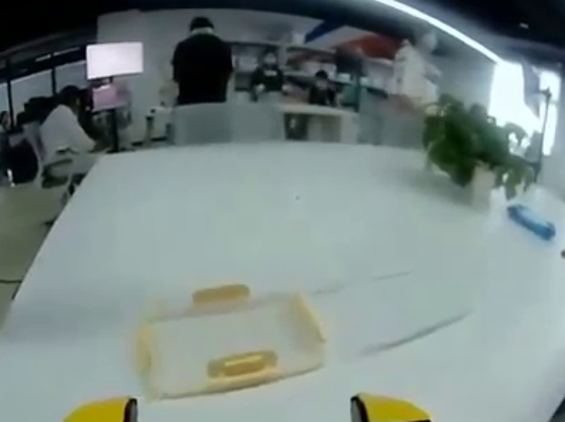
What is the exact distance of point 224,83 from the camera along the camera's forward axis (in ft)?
7.74

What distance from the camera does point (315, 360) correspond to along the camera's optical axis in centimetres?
26.3

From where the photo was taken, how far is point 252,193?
2.113ft

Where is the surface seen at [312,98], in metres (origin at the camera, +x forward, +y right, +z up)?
(4.614, 0.510, 1.814)

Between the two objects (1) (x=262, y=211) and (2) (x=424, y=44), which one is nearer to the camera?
(1) (x=262, y=211)

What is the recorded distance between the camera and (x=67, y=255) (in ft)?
1.26

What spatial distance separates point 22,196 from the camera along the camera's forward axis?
274.3 cm

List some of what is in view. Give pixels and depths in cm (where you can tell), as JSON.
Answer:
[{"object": "white table", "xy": [350, 230], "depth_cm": 52.2}, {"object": "clear plastic food container", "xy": [226, 344]}]

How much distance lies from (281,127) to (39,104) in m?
4.51

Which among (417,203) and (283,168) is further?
(283,168)

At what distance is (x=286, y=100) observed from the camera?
4.15 metres

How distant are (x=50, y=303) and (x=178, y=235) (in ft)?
0.75

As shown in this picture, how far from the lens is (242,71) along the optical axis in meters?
4.76

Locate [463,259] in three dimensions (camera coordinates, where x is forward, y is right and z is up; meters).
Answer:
(0.469, 0.329, -0.072)

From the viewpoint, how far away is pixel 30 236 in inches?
76.55

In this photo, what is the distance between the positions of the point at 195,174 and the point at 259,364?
61.4 centimetres

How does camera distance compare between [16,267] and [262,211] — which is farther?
[16,267]

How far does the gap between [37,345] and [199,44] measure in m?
2.43
